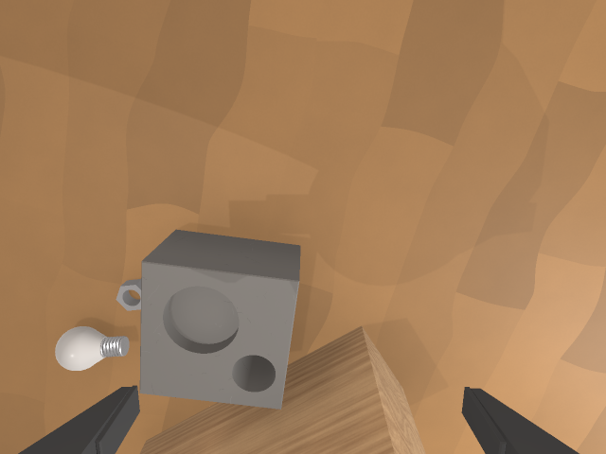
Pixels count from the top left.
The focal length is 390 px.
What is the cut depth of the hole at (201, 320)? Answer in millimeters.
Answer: About 8 mm.
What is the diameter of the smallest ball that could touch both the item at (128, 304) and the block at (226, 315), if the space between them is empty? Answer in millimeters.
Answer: About 13 mm.
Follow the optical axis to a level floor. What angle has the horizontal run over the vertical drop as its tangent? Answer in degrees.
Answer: About 17 degrees.
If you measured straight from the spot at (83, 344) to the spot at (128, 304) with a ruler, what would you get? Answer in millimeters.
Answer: About 32 mm.
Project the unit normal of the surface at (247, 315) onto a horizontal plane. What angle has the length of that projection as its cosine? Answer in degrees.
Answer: About 90 degrees.
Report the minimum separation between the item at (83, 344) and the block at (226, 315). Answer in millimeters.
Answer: About 23 mm.
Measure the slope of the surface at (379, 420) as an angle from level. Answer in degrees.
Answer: About 90 degrees.
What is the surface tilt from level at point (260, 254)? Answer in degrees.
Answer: About 90 degrees.
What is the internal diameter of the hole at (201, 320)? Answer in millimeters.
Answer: About 36 mm.
